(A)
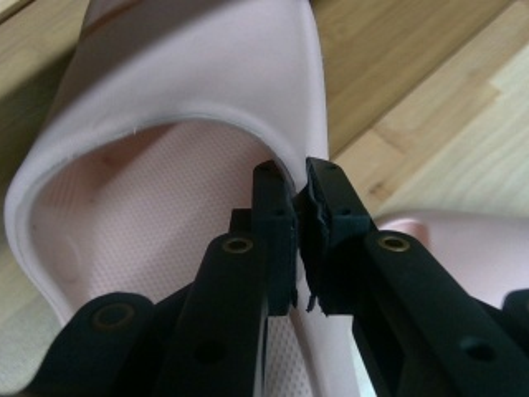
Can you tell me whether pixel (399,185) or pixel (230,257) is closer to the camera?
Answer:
pixel (230,257)
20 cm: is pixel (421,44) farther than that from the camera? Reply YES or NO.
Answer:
YES
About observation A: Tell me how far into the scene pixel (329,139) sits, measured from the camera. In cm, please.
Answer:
36.6
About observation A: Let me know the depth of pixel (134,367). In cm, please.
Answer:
5.5
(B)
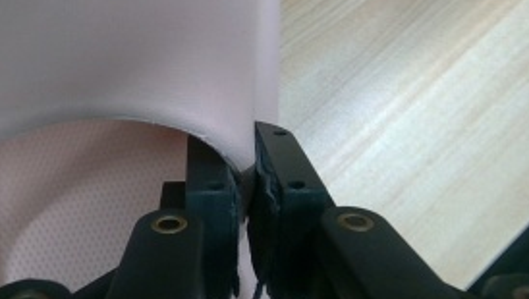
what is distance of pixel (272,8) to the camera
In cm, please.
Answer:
17.6
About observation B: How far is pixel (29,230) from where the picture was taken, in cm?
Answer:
15.0
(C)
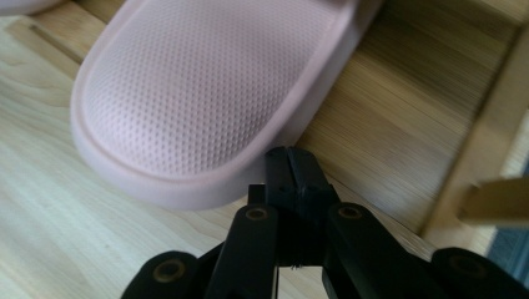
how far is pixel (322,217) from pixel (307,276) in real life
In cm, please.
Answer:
23.9
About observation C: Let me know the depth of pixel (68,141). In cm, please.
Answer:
31.0
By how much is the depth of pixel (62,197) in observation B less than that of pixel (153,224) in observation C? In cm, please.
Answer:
13.7
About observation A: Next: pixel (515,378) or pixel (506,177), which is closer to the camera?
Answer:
pixel (515,378)
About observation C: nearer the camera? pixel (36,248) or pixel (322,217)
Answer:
pixel (322,217)
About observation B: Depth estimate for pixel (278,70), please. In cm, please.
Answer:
18.0
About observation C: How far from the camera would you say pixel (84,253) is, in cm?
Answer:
28.0
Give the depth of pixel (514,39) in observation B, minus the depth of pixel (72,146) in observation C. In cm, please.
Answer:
-9.7
